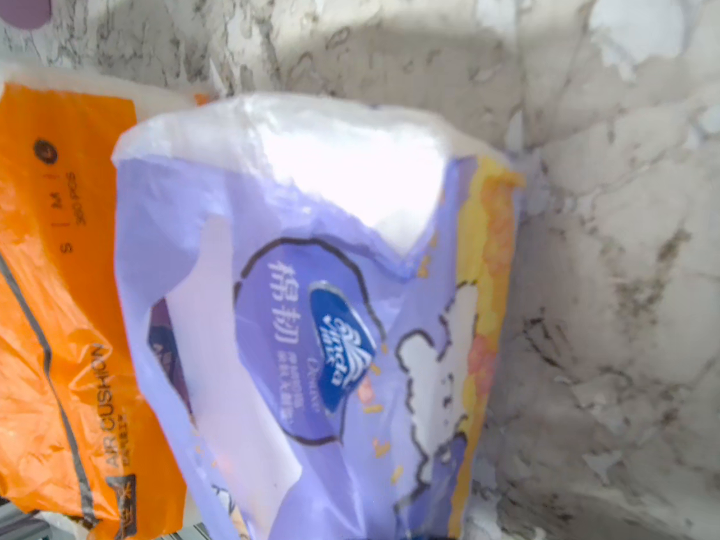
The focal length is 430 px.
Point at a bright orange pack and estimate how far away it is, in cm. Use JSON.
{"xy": [2, 172], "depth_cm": 11.4}
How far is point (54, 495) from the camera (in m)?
0.155
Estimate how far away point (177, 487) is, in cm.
15.8
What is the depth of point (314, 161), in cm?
8.0
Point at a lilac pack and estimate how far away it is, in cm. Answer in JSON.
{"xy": [317, 222], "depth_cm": 8.0}
